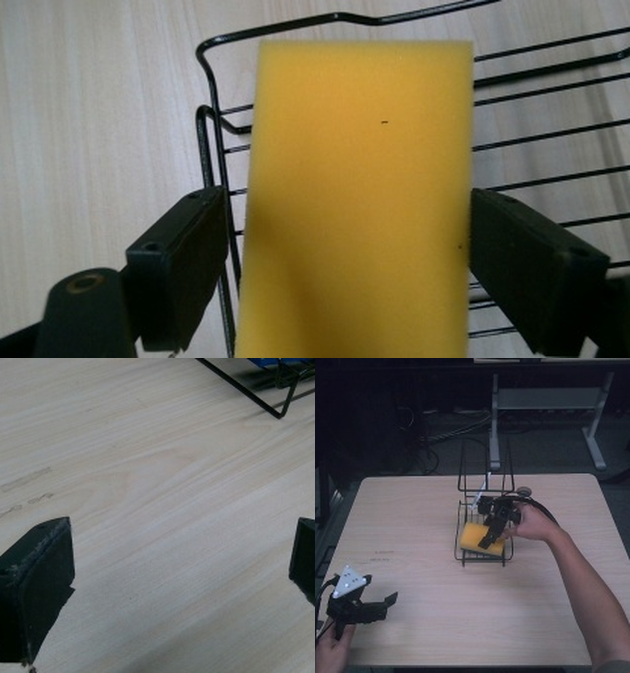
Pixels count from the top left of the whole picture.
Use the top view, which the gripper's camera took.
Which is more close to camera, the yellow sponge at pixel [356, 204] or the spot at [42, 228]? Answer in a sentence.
Between the spot at [42, 228] and the yellow sponge at pixel [356, 204], the nearer to the camera turns out to be the yellow sponge at pixel [356, 204].
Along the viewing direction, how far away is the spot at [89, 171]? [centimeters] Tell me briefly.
The spot at [89, 171] is at a depth of 18.4 cm.
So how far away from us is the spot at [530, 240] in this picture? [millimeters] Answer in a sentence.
The estimated depth of the spot at [530, 240] from the camera is 70 mm.
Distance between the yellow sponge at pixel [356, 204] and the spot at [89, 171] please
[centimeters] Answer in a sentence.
From the yellow sponge at pixel [356, 204] to the spot at [89, 171] it is 16.2 cm.
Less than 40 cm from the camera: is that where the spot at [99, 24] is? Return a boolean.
true
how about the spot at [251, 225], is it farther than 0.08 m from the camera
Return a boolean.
true
